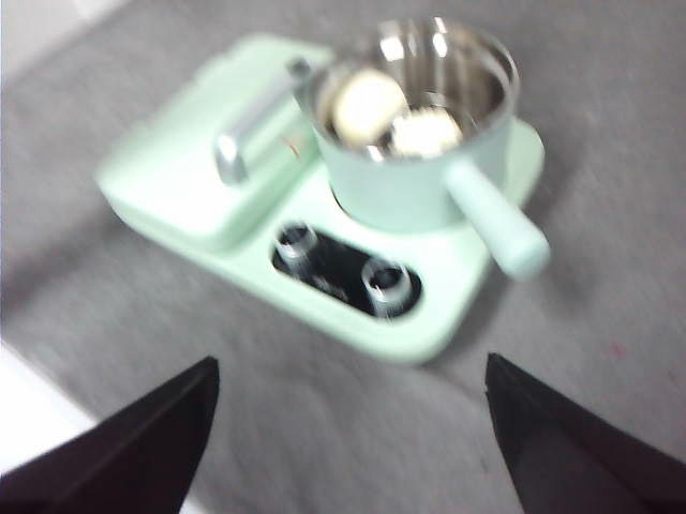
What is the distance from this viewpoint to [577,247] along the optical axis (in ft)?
1.383

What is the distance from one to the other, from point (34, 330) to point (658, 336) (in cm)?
54.6

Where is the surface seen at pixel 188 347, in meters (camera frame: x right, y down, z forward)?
(-0.144, 0.081, 0.427)

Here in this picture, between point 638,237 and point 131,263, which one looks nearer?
point 638,237

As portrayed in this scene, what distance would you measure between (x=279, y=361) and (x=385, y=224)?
0.145 meters

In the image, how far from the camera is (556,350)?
1.216 feet

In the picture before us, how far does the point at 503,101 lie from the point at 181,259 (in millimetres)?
335

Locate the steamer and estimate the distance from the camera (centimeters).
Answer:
(406, 183), 34.4 centimeters

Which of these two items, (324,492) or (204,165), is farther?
(204,165)

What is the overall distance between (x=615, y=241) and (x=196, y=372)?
0.407 metres

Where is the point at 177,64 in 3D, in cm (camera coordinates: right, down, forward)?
(-26.1, -28.6, 72.7)

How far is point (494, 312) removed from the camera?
0.398 meters

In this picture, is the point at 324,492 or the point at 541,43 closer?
the point at 324,492

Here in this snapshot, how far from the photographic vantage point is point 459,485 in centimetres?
32.6

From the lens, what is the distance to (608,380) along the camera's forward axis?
35.1 centimetres

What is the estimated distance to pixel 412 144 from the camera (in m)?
0.372

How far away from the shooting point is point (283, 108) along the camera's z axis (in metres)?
0.422

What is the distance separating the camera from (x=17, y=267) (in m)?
0.523
